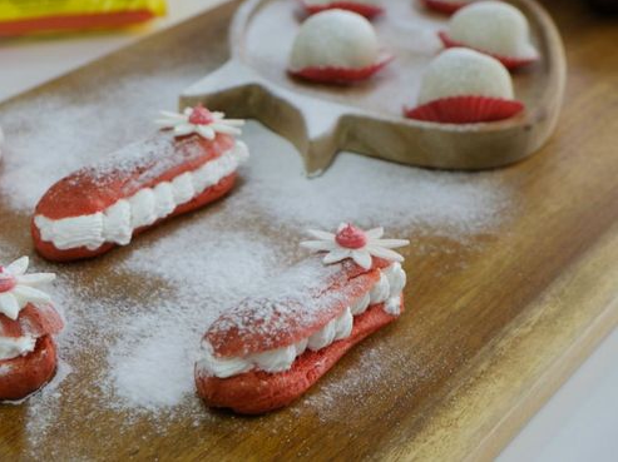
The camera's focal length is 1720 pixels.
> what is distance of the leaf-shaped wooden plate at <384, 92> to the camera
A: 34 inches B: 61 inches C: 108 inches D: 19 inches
A: 34 inches
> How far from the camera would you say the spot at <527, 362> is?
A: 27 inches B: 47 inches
A: 27 inches
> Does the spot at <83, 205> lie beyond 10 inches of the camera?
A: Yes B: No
A: Yes
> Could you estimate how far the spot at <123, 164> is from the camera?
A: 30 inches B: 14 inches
A: 30 inches
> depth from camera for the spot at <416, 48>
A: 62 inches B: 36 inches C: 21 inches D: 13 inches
B: 36 inches
